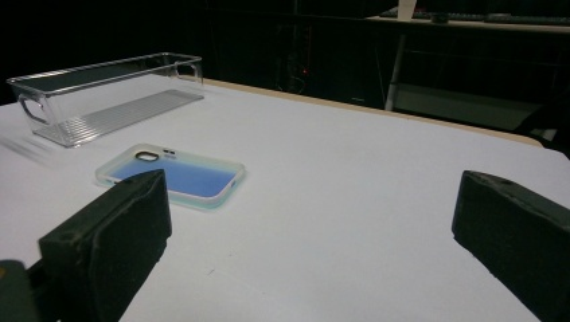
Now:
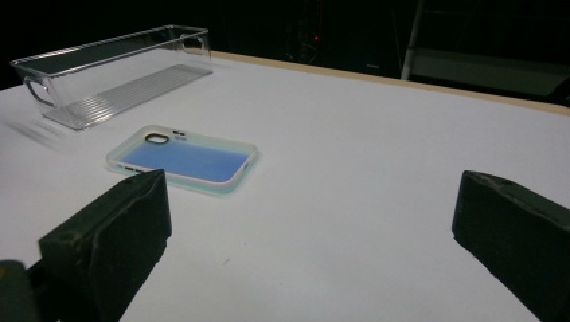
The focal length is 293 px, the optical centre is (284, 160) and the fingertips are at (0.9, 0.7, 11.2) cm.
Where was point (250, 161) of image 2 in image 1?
[238, 179]
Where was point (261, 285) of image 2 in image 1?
[245, 294]
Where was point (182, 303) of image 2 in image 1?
[166, 312]
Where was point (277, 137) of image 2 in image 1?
[264, 158]
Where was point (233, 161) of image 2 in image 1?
[220, 179]
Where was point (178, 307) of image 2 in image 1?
[162, 316]
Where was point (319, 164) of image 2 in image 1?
[304, 183]
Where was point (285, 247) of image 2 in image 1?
[270, 259]
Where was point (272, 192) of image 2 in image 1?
[258, 208]
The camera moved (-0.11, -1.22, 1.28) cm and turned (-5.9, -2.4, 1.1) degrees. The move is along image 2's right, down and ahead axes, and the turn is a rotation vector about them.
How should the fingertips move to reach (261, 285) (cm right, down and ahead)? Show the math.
In image 1: (245, 294)
Lens distortion: small
Corrected for the turn = (245, 294) rotated by (5.9, 2.4, -1.1) degrees = (261, 259)
Shift in y = 259 − 285 = -26 px
Pixels from centre = 259 − 160 = 99 px
Depth = (focal length × move down − pixels from centre × move ahead) ÷ shift = (293 × (-1.22) − 99 × 1.28) ÷ (-26) = (-357.46 − 126.72) ÷ (-26) = -484.18 ÷ (-26) = 18.6 cm
Right of the camera = (x − centre x) × depth ÷ focal length = (261 − 284) × 18.6 ÷ 293 = -1.5 cm
Down from the camera = (y − centre y) × depth ÷ focal length = (285 − 160) × 18.6 ÷ 293 = 7.9 cm
From the fingertips = (right, down, depth) − fingertips = (-1.5, 7.9, 18.6) − (0.9, 0.7, 11.2) = (-2.4, 7.2, 7.4) cm
Between the fingers? no
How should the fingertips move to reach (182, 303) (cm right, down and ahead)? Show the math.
In image 1: (166, 312)
Lens distortion: small
Corrected for the turn = (166, 312) rotated by (5.9, 2.4, -1.1) degrees = (188, 276)
Shift in y = 276 − 303 = -27 px
Pixels from centre = 276 − 160 = 116 px
Depth = (focal length × move down − pixels from centre × move ahead) ÷ shift = (293 × (-1.22) − 116 × 1.28) ÷ (-27) = (-357.46 − 148.48) ÷ (-27) = -505.94 ÷ (-27) = 18.7 cm
Right of the camera ≈ -6.6 cm
Down from the camera ≈ 9.3 cm
From the fingertips = (right, down, depth) − fingertips = (-6.6, 9.3, 18.7) − (0.9, 0.7, 11.2) = (-7.5, 8.6, 7.5) cm
Between the fingers? no
